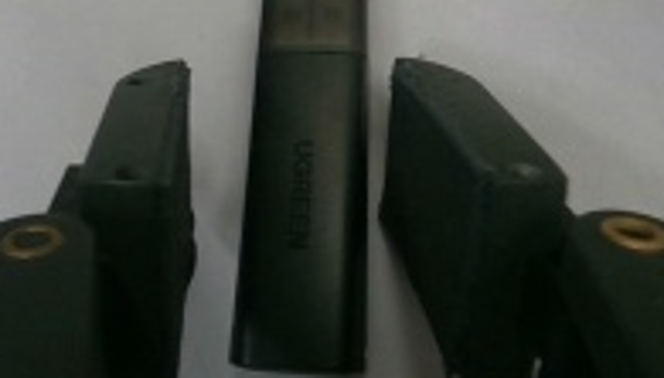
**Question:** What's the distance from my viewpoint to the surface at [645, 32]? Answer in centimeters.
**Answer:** Looks like 11.2 cm.

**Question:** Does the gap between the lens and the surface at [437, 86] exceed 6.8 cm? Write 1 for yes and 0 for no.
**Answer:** 1

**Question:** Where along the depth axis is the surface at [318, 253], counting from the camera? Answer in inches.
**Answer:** I'd say 4.0 in.

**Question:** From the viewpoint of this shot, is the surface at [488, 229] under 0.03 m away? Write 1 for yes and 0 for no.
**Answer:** 0

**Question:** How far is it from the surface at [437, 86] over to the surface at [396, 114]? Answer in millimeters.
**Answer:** About 12 mm.

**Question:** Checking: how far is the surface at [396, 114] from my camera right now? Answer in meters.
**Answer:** Looks like 0.103 m.

